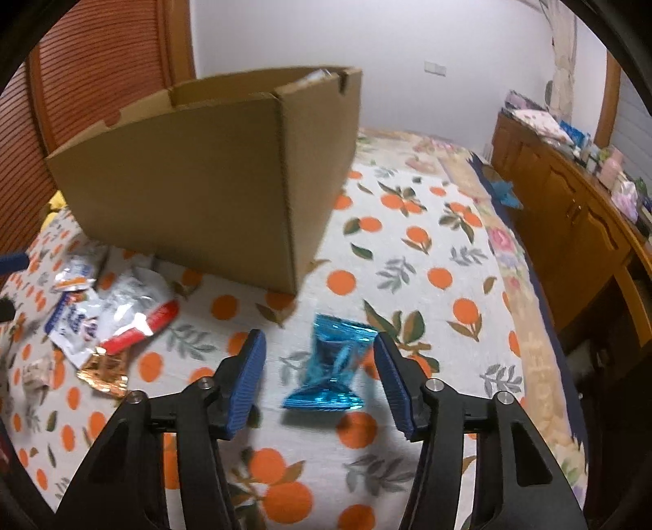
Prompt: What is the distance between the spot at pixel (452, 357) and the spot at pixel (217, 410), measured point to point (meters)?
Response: ~0.130 m

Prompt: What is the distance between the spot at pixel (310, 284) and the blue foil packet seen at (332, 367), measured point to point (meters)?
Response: ~0.067 m

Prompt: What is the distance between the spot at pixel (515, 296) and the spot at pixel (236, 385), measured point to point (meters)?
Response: ~0.636 m

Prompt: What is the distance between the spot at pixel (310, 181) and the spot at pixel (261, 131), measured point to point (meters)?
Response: ~0.053 m

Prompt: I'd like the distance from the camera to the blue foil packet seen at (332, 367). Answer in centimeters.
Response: Approximately 11.5 cm.

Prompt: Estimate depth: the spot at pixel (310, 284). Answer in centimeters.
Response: That's 16.9 cm.

